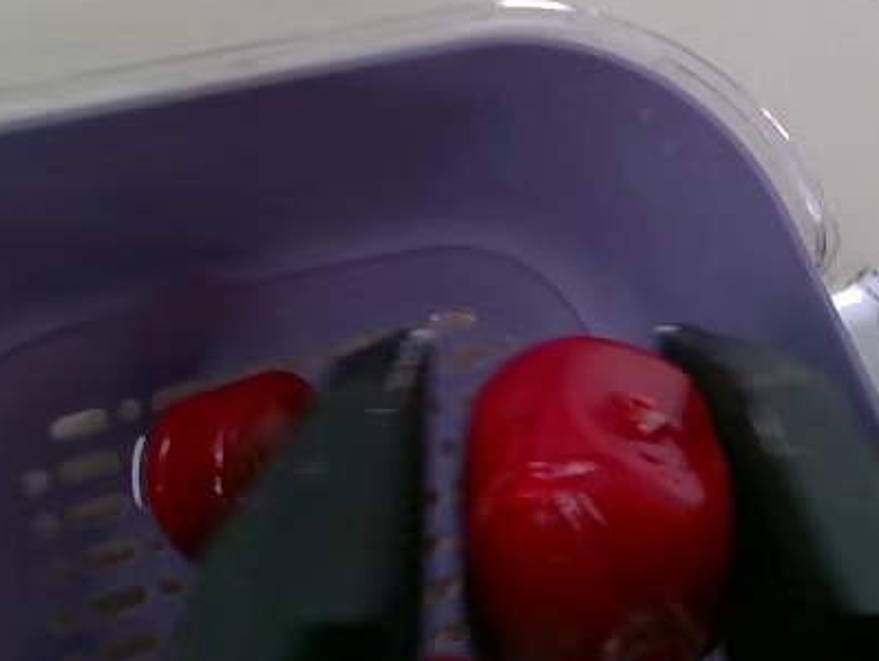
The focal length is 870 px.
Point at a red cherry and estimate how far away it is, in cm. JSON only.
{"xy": [599, 522], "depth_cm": 6.7}
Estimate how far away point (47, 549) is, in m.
0.15
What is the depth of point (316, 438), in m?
0.07
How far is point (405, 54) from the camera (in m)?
0.12
